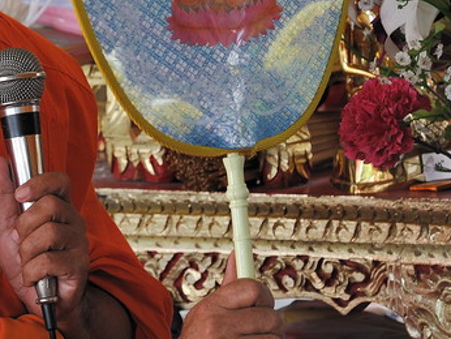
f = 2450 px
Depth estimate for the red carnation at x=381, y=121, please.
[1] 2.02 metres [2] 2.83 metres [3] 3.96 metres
1

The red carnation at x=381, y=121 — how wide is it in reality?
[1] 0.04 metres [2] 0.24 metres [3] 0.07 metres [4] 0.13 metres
3

